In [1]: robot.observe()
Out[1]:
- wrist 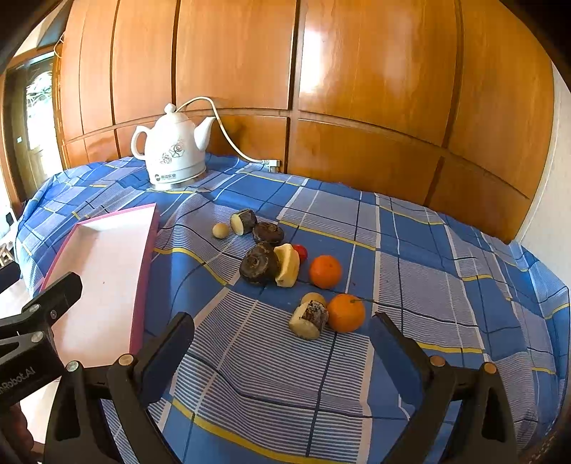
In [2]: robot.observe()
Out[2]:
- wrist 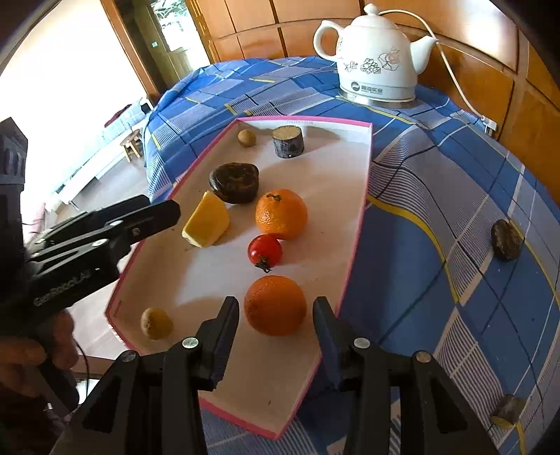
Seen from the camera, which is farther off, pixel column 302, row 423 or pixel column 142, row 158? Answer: Pixel column 142, row 158.
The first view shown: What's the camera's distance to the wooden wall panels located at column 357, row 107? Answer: 40.4 cm.
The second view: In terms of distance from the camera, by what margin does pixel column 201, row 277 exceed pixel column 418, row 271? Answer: 5.9 cm.
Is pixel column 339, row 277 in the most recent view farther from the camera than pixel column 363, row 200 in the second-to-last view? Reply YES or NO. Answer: NO.
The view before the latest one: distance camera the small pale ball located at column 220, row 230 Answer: 31.2 cm.
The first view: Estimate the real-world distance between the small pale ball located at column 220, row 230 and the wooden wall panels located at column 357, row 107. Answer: 40.7 cm.
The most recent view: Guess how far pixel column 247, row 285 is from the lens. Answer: 16.6 cm.
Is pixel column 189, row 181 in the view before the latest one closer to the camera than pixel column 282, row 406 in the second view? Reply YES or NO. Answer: NO.
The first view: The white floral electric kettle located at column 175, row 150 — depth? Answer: 39.7 cm.
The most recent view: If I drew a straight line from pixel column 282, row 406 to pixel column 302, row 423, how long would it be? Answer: 1.9 cm.
